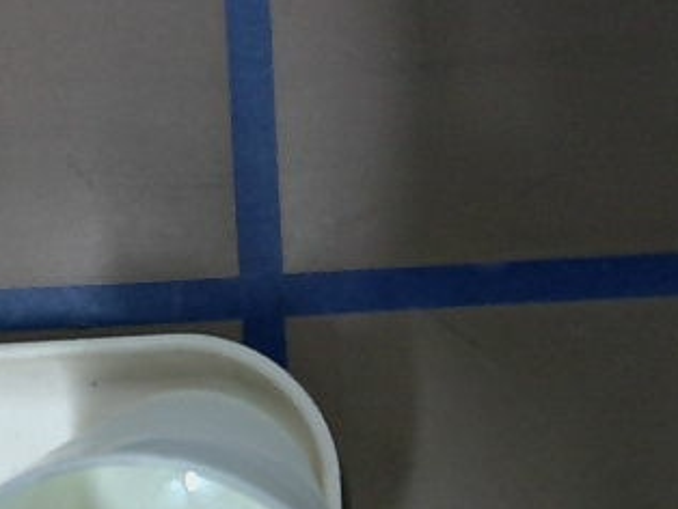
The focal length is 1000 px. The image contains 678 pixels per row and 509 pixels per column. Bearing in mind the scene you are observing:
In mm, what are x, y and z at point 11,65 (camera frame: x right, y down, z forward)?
(-67, -39, 204)

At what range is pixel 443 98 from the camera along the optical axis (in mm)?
207

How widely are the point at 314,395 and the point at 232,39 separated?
7.7 cm

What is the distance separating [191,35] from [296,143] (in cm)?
3.0

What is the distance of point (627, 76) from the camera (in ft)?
0.682

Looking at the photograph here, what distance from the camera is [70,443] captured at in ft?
0.674

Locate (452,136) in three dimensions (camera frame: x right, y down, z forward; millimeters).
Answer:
(23, -24, 208)

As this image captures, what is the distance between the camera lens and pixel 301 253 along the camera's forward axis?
0.691 ft

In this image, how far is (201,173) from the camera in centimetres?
20.8

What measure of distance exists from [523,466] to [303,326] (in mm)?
58

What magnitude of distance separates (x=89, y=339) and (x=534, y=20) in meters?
0.114

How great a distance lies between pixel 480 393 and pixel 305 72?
78 millimetres

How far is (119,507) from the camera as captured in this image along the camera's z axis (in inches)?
8.46

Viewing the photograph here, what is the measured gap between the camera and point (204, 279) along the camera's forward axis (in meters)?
0.211

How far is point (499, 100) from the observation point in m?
0.208

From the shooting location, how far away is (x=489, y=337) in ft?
0.703

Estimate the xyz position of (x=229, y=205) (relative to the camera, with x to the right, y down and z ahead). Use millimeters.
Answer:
(-23, -10, 209)

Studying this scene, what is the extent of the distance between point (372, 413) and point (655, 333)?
0.207 feet
